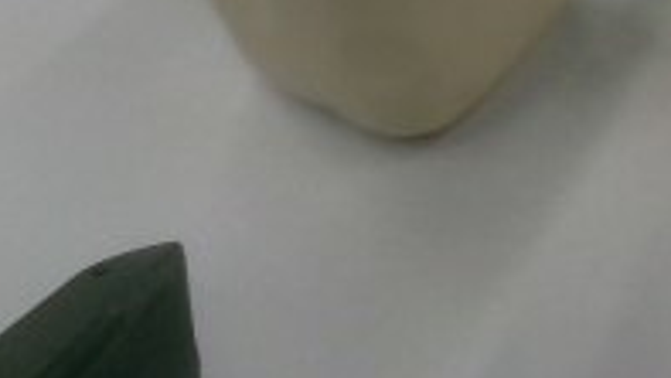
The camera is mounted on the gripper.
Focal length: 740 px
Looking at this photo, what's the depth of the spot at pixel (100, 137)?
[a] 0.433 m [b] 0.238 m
b
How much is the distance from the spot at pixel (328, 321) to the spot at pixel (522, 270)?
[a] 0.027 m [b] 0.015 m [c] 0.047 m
c
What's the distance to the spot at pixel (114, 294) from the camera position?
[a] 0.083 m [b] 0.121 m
a
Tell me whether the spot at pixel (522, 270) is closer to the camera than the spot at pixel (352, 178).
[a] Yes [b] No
a
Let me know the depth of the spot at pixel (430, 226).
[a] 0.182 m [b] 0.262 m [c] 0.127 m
a
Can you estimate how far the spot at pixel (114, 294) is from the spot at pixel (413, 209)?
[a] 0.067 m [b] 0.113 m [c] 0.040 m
b
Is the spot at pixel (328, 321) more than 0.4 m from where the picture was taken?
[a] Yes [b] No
b
